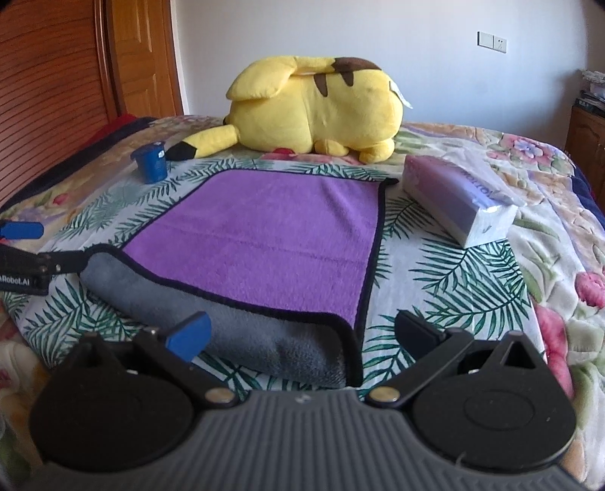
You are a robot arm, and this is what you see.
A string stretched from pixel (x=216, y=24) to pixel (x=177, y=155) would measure 1384 mm.
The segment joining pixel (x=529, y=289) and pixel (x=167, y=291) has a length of 376 mm.
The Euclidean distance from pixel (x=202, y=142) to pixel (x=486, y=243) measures 532 mm.
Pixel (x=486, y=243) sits 283 mm from the camera.
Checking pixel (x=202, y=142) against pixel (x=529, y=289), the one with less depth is pixel (x=529, y=289).
